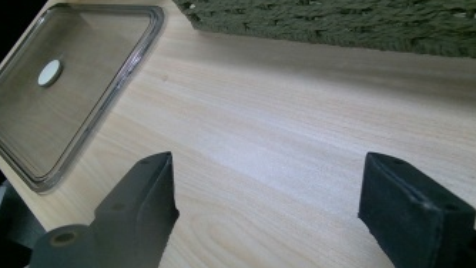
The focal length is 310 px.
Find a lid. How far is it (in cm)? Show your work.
Pixel: (40, 107)
Endpoints: (6, 159), (110, 5)
Span in the image = sqrt((110 - 6)^2 + (159 - 5)^2) = 186 px
Real span: about 20.5 cm
Distance = focal length * real span / span in the image = 310 * 20.5 / 186 = 34.2 cm
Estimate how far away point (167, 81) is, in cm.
24.6
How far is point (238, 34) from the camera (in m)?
0.224
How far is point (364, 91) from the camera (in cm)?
15.8
